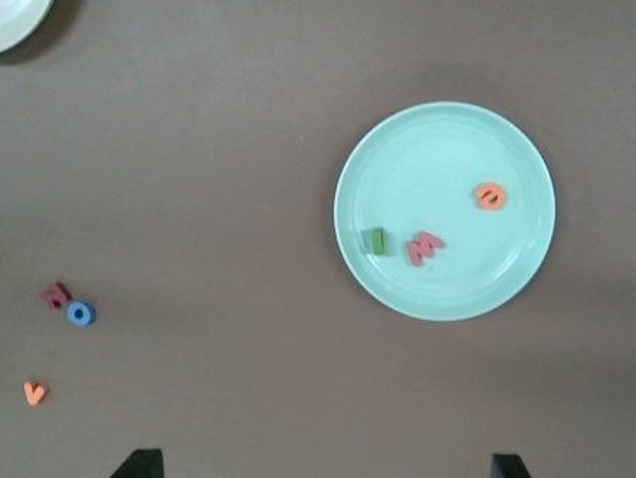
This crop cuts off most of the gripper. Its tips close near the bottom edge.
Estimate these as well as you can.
hmm, the blue plate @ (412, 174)... left of my hand or right? Answer in a sentence.

The answer is right.

If we only count the gripper's forward direction, how far is the blue plate from the fingertips? Tell me briefly.

Approximately 0.368 m.

Looking at the wrist camera feed, what's the up/down separation between the blue plate and the gripper's pointing line? Answer in a sentence.

Nudge it 0.099 m up.

